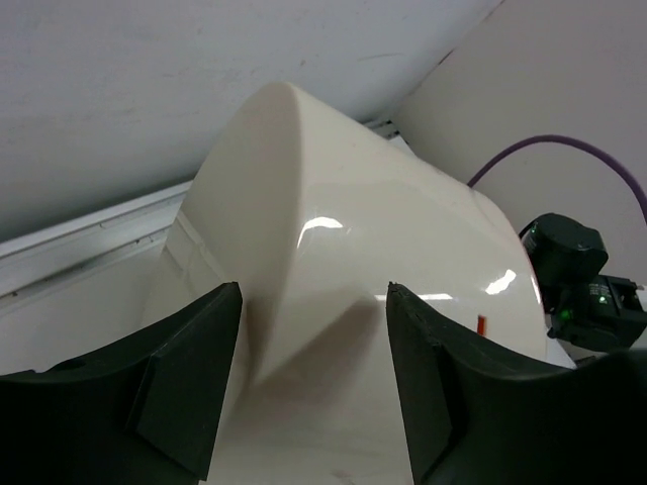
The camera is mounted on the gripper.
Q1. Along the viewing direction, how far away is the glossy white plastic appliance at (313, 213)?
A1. 0.152 m

